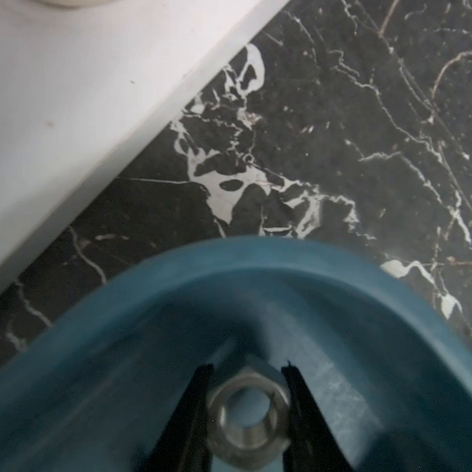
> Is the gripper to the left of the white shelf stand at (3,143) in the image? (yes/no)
No.
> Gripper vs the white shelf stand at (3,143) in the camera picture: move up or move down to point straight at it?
Up.
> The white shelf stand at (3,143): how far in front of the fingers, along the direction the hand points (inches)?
1.3 inches.
